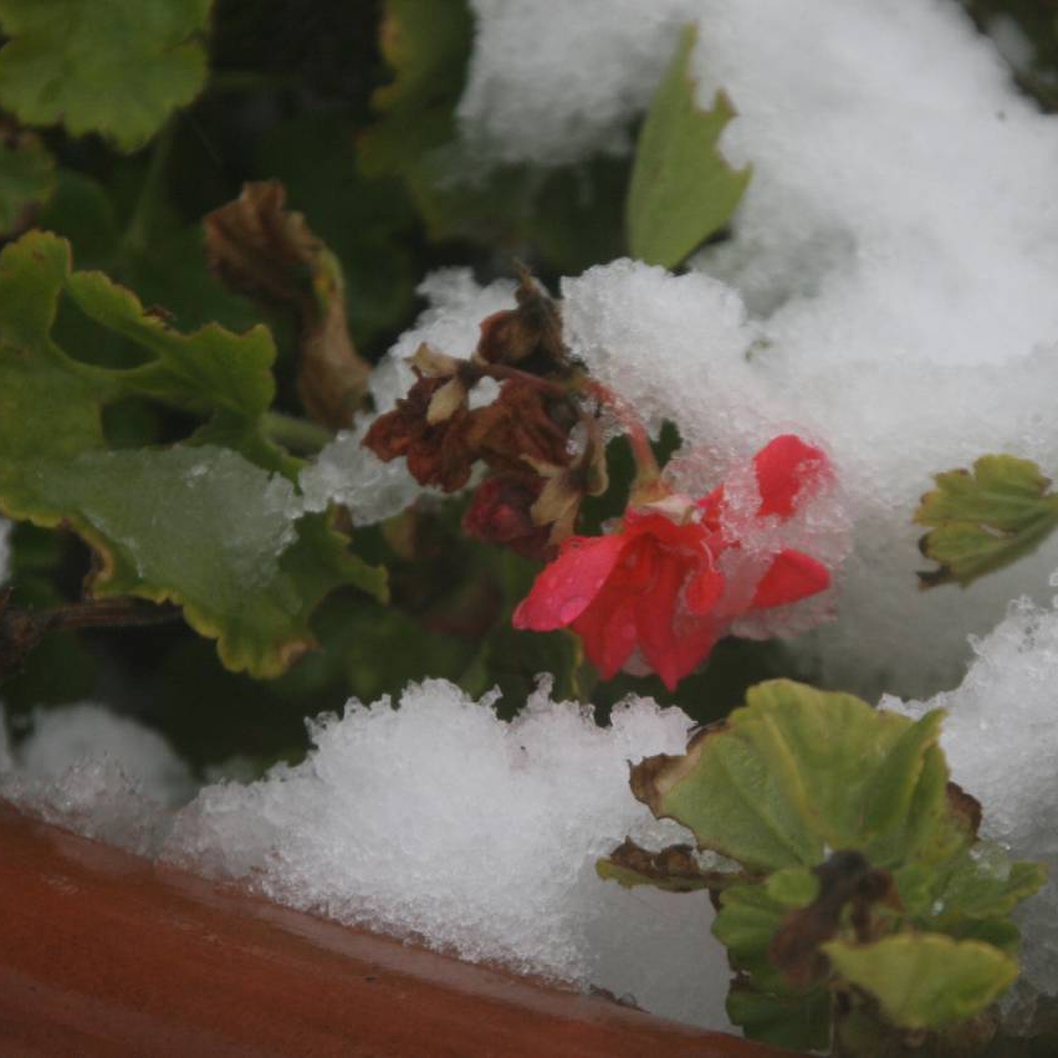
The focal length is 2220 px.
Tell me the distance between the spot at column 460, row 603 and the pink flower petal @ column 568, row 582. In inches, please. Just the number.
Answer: 3.7
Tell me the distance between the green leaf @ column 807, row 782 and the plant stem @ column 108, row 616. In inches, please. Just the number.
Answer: 5.8
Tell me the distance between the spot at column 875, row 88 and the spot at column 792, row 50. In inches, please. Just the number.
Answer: 0.7
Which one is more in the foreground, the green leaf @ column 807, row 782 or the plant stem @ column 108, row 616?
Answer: green leaf
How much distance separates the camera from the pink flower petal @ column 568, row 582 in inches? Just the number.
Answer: 14.1
